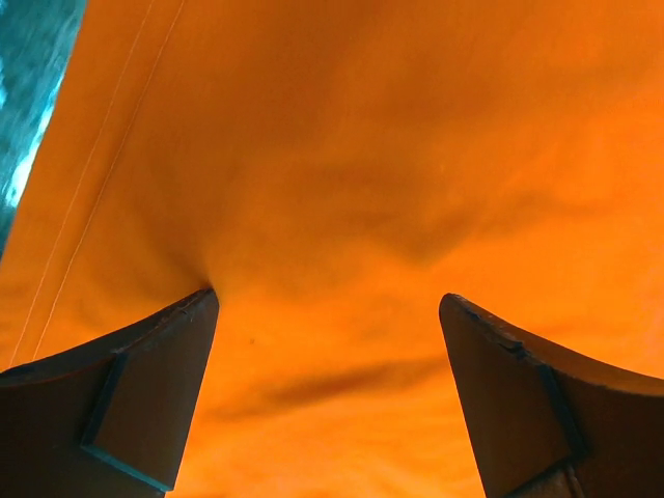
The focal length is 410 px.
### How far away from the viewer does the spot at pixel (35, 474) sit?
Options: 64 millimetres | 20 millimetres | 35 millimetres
64 millimetres

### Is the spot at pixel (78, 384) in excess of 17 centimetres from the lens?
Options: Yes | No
No

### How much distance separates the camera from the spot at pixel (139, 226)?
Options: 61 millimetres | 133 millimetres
133 millimetres

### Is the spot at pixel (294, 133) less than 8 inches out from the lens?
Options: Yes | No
Yes

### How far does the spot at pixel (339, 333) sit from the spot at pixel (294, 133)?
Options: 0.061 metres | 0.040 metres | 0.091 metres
0.091 metres

